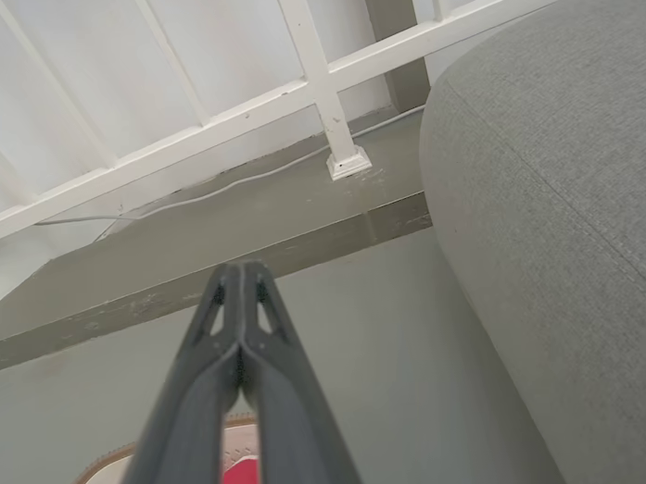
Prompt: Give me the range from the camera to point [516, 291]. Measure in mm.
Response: around 352 mm

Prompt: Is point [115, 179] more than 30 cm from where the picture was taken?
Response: yes

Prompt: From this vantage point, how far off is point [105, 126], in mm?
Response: around 947 mm

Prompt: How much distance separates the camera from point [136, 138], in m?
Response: around 0.985 m

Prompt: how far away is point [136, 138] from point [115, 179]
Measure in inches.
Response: around 9.5 in

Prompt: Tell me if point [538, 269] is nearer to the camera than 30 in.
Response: yes

